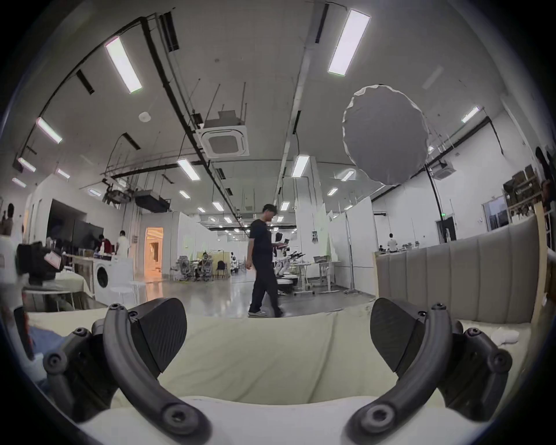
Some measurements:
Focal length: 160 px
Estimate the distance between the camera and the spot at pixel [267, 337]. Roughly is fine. approximately 0.7 m
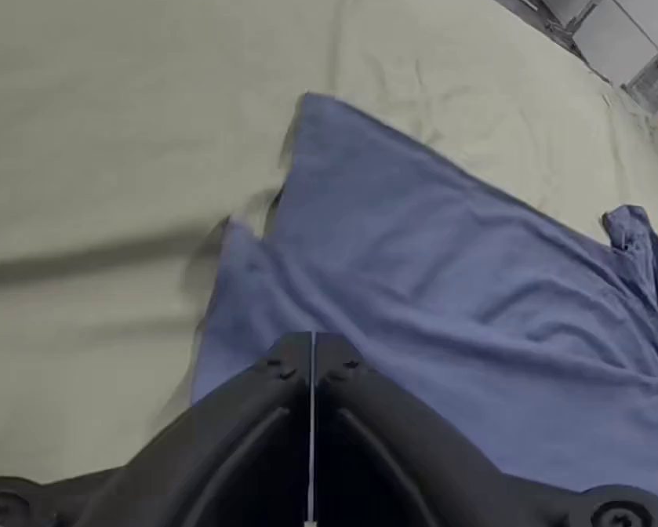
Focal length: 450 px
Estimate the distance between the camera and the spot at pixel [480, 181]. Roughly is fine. approximately 0.4 m
